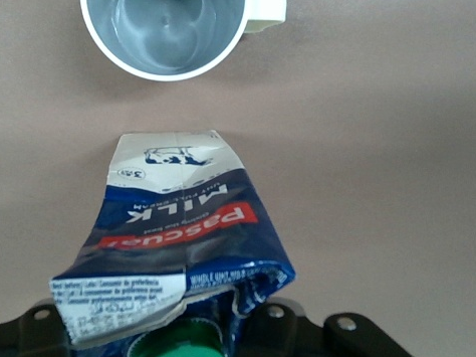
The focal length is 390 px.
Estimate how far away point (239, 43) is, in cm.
28.1
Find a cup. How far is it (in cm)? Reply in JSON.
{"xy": [171, 0], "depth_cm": 26.8}
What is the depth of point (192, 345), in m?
0.113
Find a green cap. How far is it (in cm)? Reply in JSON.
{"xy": [180, 354], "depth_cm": 11.3}
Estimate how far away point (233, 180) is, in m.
0.174
